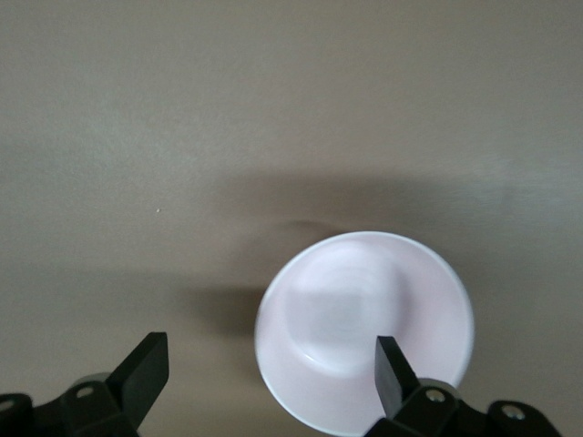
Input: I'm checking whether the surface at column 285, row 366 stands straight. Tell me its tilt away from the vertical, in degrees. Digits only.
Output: 26
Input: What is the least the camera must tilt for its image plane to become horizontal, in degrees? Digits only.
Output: 7
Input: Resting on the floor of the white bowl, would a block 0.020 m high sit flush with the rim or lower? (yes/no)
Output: Yes.
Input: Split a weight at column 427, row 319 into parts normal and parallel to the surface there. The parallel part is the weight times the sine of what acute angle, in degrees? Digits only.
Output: 62
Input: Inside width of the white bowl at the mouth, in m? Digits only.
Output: 0.117
